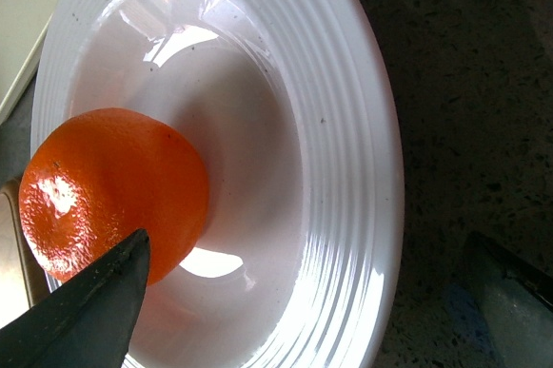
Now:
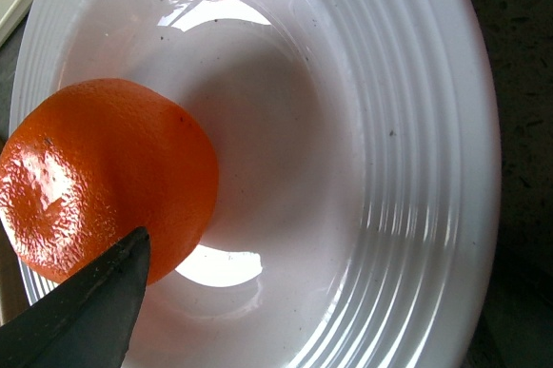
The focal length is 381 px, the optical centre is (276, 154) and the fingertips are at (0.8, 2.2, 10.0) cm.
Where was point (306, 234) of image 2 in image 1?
[284, 223]
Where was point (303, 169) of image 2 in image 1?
[275, 166]
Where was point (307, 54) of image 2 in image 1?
[265, 66]
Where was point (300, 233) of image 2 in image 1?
[280, 223]
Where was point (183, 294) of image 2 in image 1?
[190, 294]
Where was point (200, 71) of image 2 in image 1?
[185, 94]
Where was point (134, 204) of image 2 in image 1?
[131, 209]
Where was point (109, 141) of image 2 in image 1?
[105, 158]
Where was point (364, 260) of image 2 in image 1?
[315, 230]
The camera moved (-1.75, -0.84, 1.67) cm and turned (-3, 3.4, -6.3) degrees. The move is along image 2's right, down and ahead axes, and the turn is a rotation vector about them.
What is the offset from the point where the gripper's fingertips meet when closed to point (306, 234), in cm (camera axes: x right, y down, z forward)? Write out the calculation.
In image 1: (284, 223)
Lens distortion: small
With the camera's turn undone = (284, 223) rotated by (3, -3.4, 6.3) degrees = (255, 202)
Shift in x = 255 - 306 = -51 px
Pixels from centre = 255 - 276 = -21 px
Depth = (focal length * move right - pixels from centre * move ahead) / shift = (381 * (-1.75) - (-21) * 1.67) / (-51) = (-666.75 - (-35.07)) / (-51) = -631.68 / (-51) = 12.4 cm
Right of the camera = (x - centre x) * depth / focal length = (306 - 276) * 12.4 / 381 = 1.0 cm
Down from the camera = (y - centre y) * depth / focal length = (234 - 154) * 12.4 / 381 = 2.6 cm
Offset = (right, down, depth) - fingertips = (1.0, 2.6, 12.4) - (0.8, 2.2, 10.0) = (0.2, 0.4, 2.4) cm
Between the fingers? no
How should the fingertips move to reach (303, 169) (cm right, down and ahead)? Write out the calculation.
In image 1: (275, 166)
Lens distortion: small
With the camera's turn undone = (275, 166) rotated by (3, -3.4, 6.3) degrees = (252, 145)
Shift in x = 252 - 303 = -51 px
Pixels from centre = 252 - 276 = -24 px
Depth = (focal length * move right - pixels from centre * move ahead) / shift = (381 * (-1.75) - (-24) * 1.67) / (-51) = (-666.75 - (-40.08)) / (-51) = -626.67 / (-51) = 12.3 cm
Right of the camera = (x - centre x) * depth / focal length = (303 - 276) * 12.3 / 381 = 0.9 cm
Down from the camera = (y - centre y) * depth / focal length = (169 - 154) * 12.3 / 381 = 0.5 cm
Offset = (right, down, depth) - fingertips = (0.9, 0.5, 12.3) - (0.8, 2.2, 10.0) = (0.1, -1.7, 2.3) cm
Between the fingers? no
